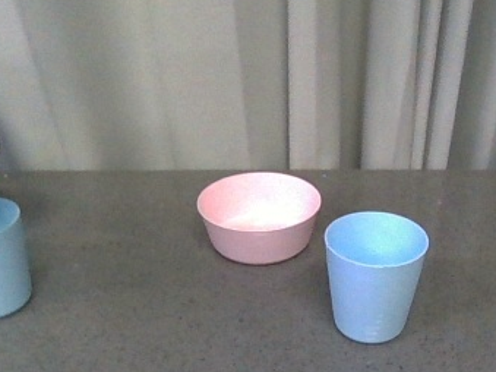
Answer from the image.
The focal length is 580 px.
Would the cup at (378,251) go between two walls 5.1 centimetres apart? no
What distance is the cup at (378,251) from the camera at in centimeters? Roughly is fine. 48 centimetres
